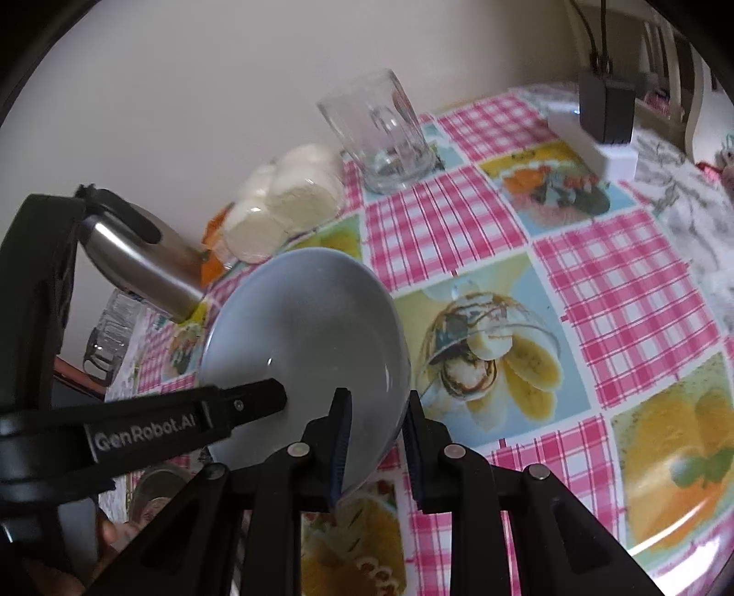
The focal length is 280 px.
<question>Camera distance of pixel <581, 324>?</question>
<answer>13.7 centimeters, roughly.</answer>
<question>is pixel <431, 173> further away than 60 centimeters from cam
Write 1 for yes and 0 for no.</question>
<answer>0</answer>
<question>Could you work out the distance between pixel <327, 255> and pixel <488, 387>?</question>
<answer>roughly 11.4 centimeters</answer>
<question>Depth of pixel <559, 379> from the viewer?</question>
<answer>Maybe 13.2 centimeters.</answer>
<question>How much distance separates the camera from pixel <598, 367>?</question>
<answer>Pixel <598, 367> sits about 12.2 centimeters away.</answer>
